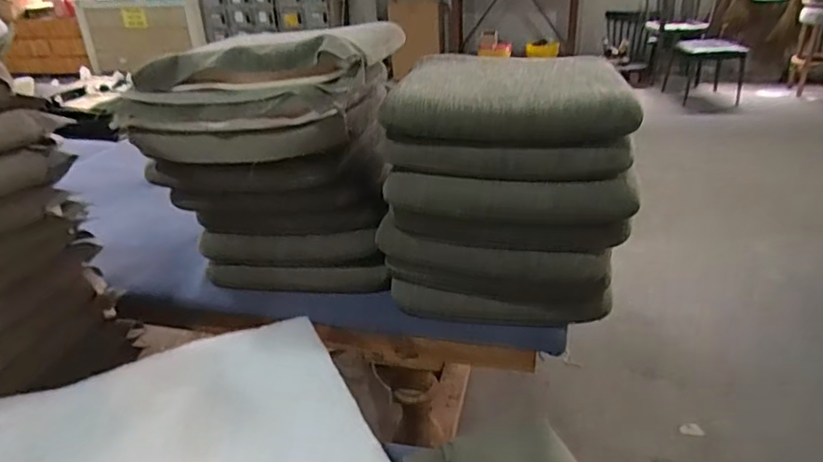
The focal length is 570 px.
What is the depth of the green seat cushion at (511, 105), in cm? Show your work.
Edge pixels: (380, 107), (641, 105)
Real size: about 49.2 cm
Apparent size = sqrt((641 - 380)^2 + (107 - 105)^2) = 261 px
Distance from the camera = focal length * real size / apparent size = 570 * 49.2 / 261 = 107.4 cm
